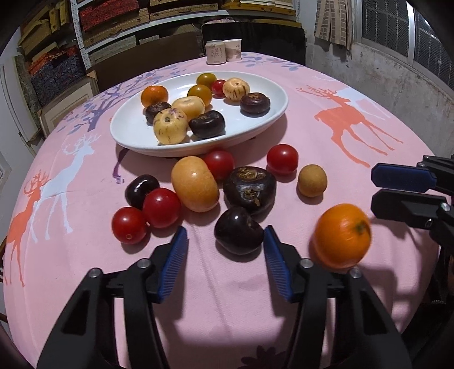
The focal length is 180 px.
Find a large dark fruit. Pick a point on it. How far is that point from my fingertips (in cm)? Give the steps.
Where the fingertips would meet: at (224, 232), depth ≈ 13.1 cm
Large dark fruit: at (250, 189), depth ≈ 12.6 cm
Forward = object depth − fingertip depth = 12.6 − 13.1 = -0.5 cm
Right of the fingertips ≈ 1.9 cm
Down from the fingertips ≈ -3.3 cm
Straight-line distance = √(forward² + right² + down²) = √((-0.5)² + 1.9² + (-3.3)²) = 3.8 cm
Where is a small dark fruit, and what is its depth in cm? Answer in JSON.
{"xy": [238, 231], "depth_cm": 10.5}
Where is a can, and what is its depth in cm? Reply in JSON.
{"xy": [216, 52], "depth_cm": 45.3}
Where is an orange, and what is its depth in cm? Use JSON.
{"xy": [342, 236], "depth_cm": 8.5}
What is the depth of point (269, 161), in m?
0.154
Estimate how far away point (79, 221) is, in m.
0.140
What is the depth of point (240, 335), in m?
0.079
